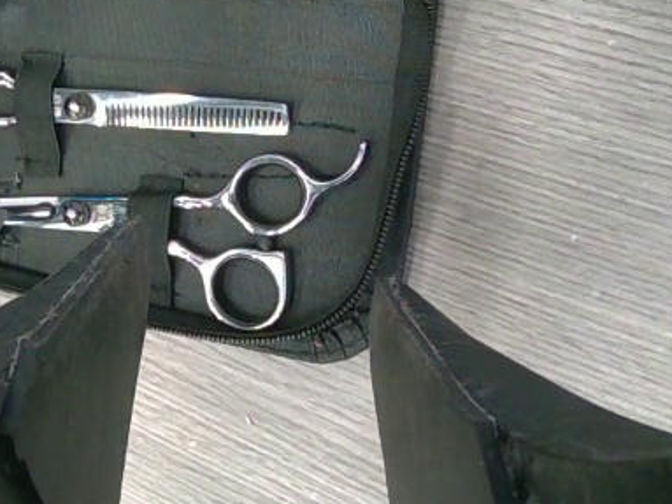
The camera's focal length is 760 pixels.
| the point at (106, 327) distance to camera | 116 millimeters. |
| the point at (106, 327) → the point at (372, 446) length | 143 millimeters. |
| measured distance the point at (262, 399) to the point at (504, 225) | 95 millimeters. |
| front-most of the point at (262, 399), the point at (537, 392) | The point at (537, 392). |
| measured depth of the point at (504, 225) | 221 millimeters. |
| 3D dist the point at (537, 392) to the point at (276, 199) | 151 millimeters. |
